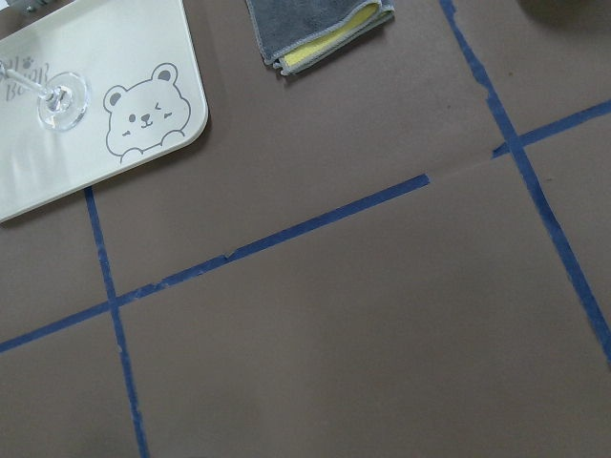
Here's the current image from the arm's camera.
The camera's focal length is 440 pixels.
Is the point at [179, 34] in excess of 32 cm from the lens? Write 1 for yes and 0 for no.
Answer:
1
